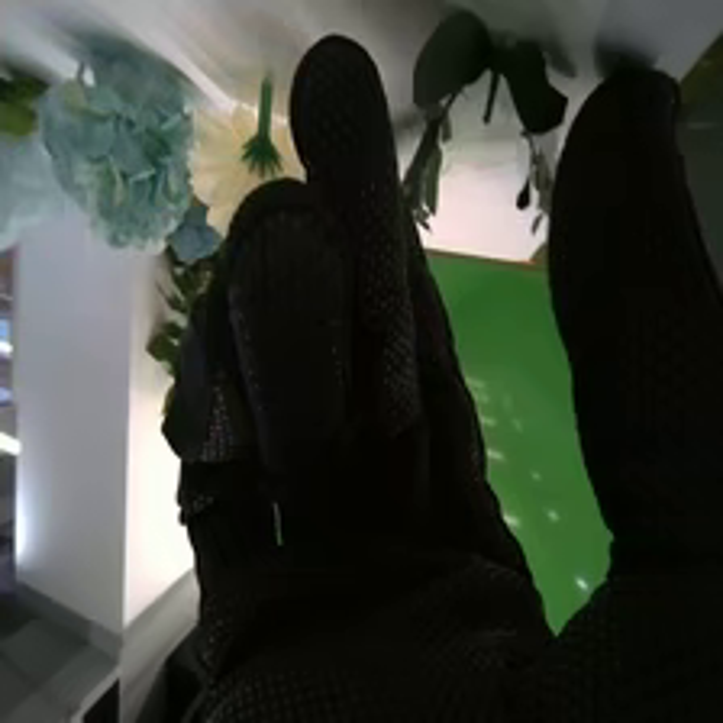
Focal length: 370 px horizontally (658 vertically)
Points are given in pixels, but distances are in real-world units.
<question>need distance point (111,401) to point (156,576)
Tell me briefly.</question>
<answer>approx 0.85 metres</answer>
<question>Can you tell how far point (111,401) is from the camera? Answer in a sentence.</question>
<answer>Point (111,401) sits about 2.59 metres away.</answer>
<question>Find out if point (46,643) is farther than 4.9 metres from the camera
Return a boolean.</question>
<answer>False</answer>
